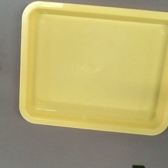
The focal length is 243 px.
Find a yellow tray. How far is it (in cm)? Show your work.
Location: (102, 66)
Edge pixels: (93, 129), (106, 7)
Size in pixels = √((106 − 93)² + (129 − 7)²) = 123 px
Physical size ≈ 26.3 cm
Depth = focal length × physical size ÷ size in pixels = 243 × 26.3 ÷ 123 = 52.0 cm
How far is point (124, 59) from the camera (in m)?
0.529
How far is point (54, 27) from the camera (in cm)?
52.0
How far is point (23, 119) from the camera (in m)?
0.574
